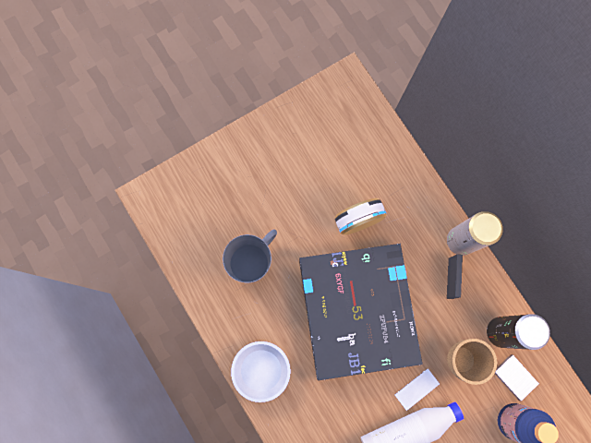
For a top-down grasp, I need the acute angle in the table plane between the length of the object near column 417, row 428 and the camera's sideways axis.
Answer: about 23 degrees
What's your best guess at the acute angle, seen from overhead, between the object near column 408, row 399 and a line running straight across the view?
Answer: about 37 degrees
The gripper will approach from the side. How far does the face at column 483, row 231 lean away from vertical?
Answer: about 90 degrees
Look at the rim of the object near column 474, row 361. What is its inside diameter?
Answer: about 2.5 inches
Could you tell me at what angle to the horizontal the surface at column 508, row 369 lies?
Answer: about 0 degrees
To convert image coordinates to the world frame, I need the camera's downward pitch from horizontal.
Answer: about 79 degrees
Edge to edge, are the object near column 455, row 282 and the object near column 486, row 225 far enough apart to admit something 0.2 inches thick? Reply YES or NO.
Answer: YES
